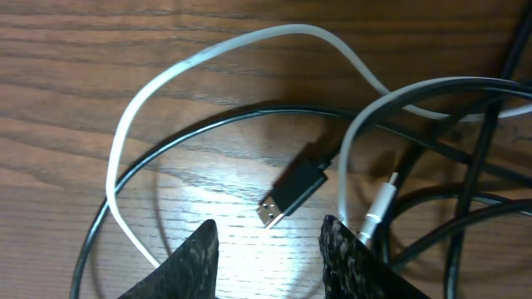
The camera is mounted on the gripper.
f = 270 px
Input: gap between jaw tips and the black USB plug @ (x=291, y=190)? Reply in plain English.
Output: Right now, the black USB plug @ (x=291, y=190) is 4 cm from the gripper tips.
